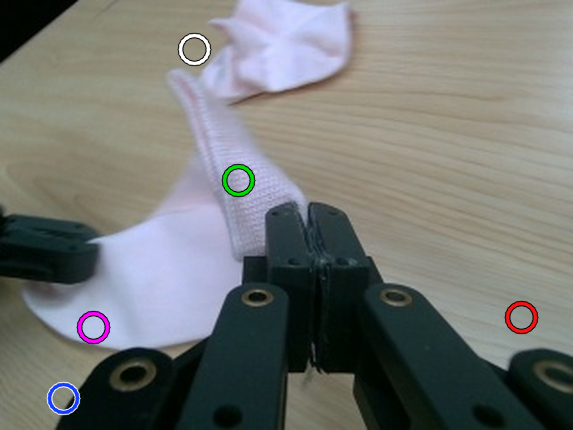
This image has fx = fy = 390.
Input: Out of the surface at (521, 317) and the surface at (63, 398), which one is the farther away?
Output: The surface at (63, 398).
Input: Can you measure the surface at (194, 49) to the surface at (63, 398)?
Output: 0.254 m.
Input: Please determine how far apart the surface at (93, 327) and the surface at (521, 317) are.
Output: 0.171 m.
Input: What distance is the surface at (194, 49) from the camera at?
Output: 0.303 m.
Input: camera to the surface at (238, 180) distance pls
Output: 0.137 m.
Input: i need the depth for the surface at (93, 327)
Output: 0.171 m.
